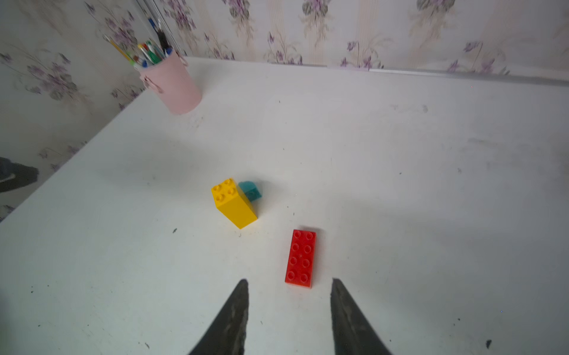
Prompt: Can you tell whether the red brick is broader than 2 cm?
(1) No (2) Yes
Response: 2

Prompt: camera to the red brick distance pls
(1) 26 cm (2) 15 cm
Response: 1

